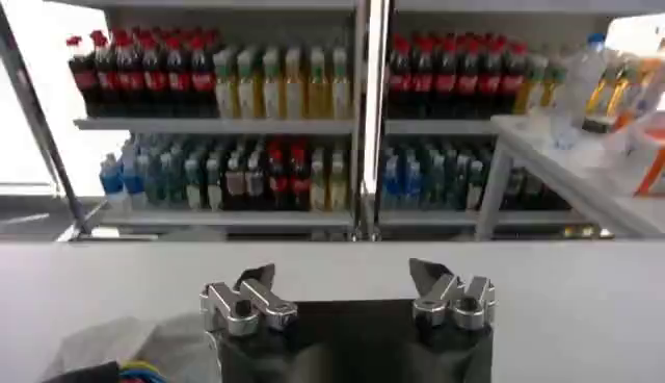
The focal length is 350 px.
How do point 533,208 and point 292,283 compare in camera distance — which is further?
point 533,208

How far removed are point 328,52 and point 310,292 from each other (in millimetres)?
843

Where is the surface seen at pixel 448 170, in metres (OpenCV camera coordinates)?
(0.360, -0.089, 1.106)

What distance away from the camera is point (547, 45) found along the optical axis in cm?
100.2

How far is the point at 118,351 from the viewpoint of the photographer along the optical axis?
9.16 inches

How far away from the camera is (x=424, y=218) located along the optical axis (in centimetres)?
111.4

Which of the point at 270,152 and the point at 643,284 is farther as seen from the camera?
the point at 270,152

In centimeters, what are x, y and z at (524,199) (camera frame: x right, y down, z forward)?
(60.8, 0.5, 110.8)

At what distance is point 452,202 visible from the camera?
1145mm

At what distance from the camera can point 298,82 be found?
946 mm

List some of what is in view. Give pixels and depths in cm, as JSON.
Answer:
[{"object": "shirt", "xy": [115, 348], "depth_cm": 23.4}]

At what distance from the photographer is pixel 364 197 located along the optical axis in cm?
116.8

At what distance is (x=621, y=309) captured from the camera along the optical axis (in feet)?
0.900

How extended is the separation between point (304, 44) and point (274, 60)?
0.420ft

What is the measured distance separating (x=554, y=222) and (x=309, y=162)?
2.599 ft

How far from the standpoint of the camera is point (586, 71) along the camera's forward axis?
0.683 meters

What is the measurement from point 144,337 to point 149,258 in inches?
3.61

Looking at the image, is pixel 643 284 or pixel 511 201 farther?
pixel 511 201
